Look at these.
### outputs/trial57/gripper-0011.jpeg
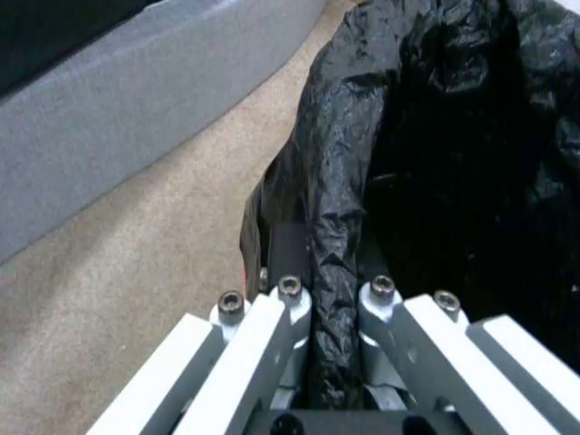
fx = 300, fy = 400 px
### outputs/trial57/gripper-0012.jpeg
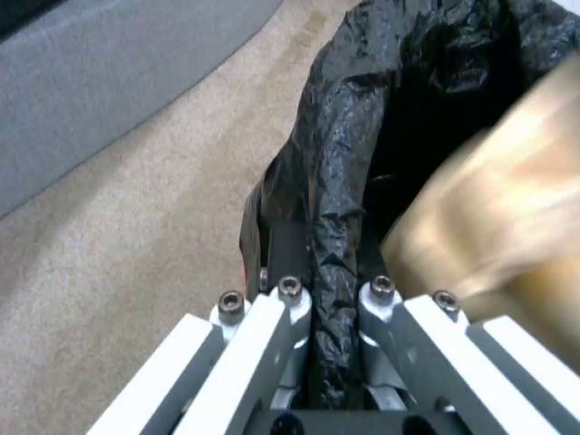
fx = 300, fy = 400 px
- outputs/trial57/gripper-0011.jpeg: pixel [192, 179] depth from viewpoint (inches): 20.5
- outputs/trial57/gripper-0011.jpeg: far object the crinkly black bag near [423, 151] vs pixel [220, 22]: pixel [220, 22]
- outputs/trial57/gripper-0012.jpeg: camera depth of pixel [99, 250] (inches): 17.0
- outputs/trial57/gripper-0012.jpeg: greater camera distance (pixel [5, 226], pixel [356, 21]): pixel [5, 226]
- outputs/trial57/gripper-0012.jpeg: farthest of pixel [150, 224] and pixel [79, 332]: pixel [150, 224]
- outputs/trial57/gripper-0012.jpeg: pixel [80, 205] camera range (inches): 18.0
